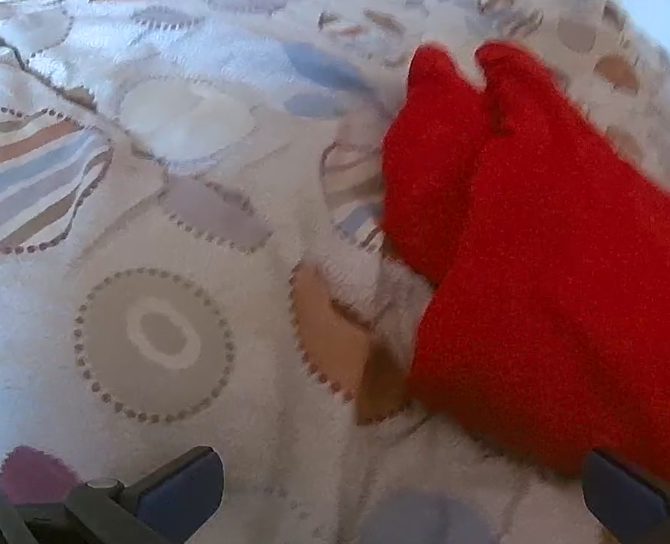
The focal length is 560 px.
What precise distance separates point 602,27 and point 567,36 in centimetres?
8.6

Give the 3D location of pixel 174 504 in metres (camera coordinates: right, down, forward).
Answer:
(-0.035, 0.047, 0.106)

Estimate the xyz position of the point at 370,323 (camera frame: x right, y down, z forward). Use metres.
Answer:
(0.013, 0.018, 0.198)

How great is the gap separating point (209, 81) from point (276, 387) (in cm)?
17.0

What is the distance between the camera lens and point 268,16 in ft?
1.137

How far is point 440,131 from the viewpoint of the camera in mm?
258

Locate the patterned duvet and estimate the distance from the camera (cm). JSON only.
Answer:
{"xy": [113, 191], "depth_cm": 19.8}

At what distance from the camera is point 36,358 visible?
15.4 cm

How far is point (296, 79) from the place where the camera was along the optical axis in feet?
0.950

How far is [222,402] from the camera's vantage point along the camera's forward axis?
0.163 meters

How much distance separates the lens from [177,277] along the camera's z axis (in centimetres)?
18.1

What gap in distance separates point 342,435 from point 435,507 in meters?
0.038

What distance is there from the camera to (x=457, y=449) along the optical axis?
0.180 meters

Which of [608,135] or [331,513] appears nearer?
[331,513]

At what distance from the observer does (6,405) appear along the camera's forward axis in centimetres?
14.8

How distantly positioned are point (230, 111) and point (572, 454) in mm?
210

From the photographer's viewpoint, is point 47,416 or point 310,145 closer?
point 47,416

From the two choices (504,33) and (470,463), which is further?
(504,33)
